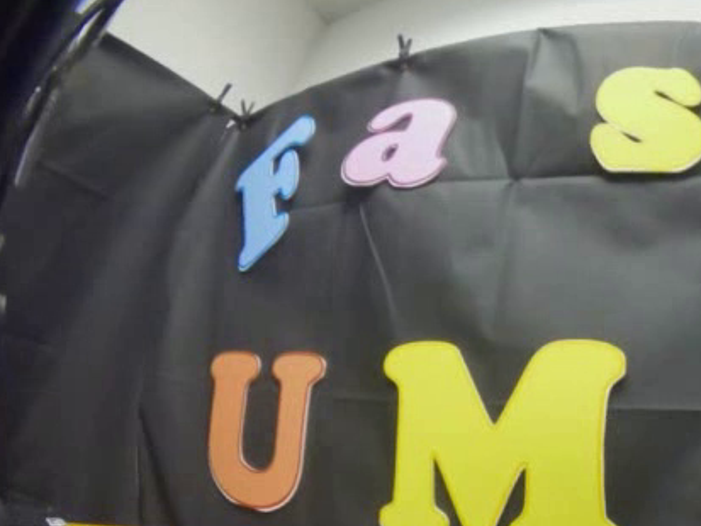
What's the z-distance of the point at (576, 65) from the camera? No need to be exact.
About 89 cm
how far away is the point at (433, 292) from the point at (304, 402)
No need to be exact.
About 30 cm
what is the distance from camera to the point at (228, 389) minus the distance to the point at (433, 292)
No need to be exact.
About 22 cm
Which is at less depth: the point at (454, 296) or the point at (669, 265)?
The point at (669, 265)
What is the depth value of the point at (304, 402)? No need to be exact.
About 92 cm
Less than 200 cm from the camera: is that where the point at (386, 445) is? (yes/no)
Yes
